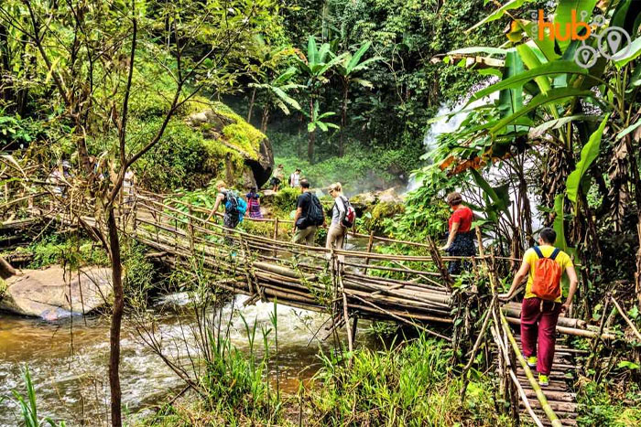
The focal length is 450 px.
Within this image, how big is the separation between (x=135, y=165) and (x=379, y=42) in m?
13.6

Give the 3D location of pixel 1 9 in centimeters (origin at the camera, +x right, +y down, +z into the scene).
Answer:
(-169, -108, 241)

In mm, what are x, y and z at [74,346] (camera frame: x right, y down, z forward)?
(-3324, 1795, 6141)

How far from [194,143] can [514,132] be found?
32.8 feet

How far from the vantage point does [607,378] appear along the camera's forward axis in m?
3.82

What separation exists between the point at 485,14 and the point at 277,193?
738cm

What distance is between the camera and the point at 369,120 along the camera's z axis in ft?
70.7

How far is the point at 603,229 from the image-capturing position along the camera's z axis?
168 inches

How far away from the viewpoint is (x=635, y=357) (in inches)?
142

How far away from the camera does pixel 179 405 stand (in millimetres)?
3730

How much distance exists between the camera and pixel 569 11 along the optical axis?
3766 millimetres

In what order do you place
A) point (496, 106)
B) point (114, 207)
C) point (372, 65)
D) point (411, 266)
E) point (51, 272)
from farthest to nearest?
point (372, 65) > point (51, 272) > point (411, 266) > point (496, 106) > point (114, 207)

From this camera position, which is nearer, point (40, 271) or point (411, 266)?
point (411, 266)

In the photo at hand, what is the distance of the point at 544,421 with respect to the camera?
320cm

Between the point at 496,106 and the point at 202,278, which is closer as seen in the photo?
the point at 202,278

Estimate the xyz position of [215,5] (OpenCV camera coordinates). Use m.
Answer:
(-0.59, -1.17, 2.55)

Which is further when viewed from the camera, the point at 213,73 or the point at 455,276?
the point at 455,276

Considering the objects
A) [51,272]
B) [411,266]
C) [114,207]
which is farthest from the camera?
[51,272]

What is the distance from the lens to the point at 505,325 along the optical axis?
2.71 metres

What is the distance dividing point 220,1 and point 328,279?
263 centimetres

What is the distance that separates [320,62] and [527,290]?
17160mm

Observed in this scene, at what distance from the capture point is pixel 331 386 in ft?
12.3

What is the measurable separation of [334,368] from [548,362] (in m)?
1.73
